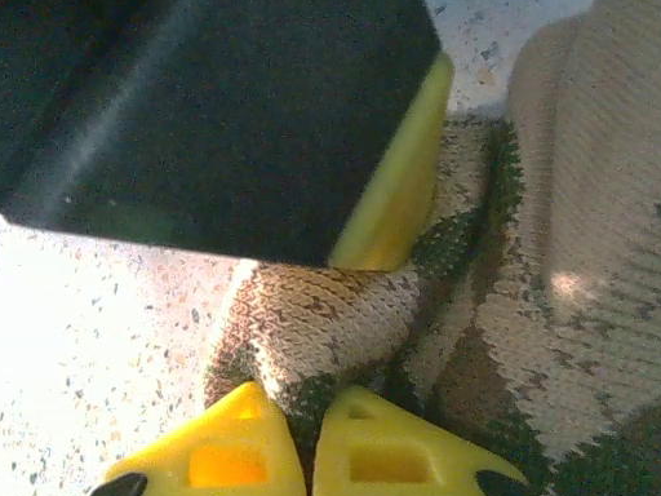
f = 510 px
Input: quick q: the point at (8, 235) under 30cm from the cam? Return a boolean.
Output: true
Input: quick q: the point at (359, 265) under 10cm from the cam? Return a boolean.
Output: true
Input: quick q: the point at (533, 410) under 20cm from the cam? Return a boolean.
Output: true
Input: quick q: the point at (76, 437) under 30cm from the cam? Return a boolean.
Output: true
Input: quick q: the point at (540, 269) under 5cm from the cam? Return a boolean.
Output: false
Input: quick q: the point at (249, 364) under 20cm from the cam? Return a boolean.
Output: true
